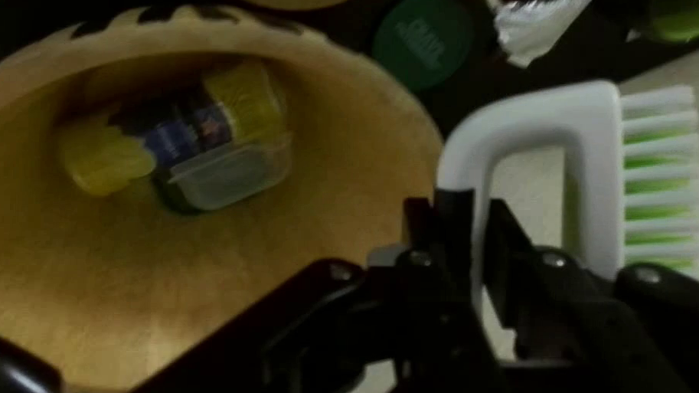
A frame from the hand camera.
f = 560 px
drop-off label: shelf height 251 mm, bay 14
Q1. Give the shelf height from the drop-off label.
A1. 251 mm

Q2. Which is further off, the spot at pixel <642, 168> or the spot at pixel <309, 112>? Answer in a sentence.
A2. When the spot at pixel <642, 168> and the spot at pixel <309, 112> are compared by camera distance, the farther is the spot at pixel <309, 112>.

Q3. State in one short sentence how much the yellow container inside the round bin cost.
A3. The photo can't show what it cost.

Q4. i need the depth for the green lid seen at <423, 40>
Answer in a sentence.
A4. From where the picture was taken, the green lid seen at <423, 40> is about 0.431 m away.

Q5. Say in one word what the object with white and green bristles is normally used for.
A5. Cleaning

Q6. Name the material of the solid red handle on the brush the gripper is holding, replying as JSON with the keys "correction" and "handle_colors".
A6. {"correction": "The brush's handle is not solid red.", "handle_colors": ["white", "black"]}

Q7. Give me the range from the camera to the cleaning brush seen at <599, 174>. Answer in a sentence.
A7. The cleaning brush seen at <599, 174> is at a depth of 0.151 m.

Q8. Compare the depth of the spot at pixel <198, 138> and the spot at pixel <553, 76>. Which is farther? Answer in a sentence.
A8. Given the spot at pixel <198, 138> and the spot at pixel <553, 76>, the farther one from the lens is the spot at pixel <553, 76>.

